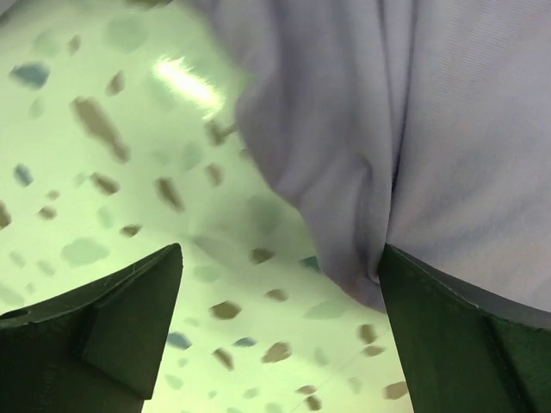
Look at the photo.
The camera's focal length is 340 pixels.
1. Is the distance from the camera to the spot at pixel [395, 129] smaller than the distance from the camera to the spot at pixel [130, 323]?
No
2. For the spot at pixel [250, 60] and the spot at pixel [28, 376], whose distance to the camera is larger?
The spot at pixel [250, 60]
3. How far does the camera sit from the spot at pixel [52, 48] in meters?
Approximately 0.13 metres
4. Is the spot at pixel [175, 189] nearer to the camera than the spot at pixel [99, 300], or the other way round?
The spot at pixel [99, 300]
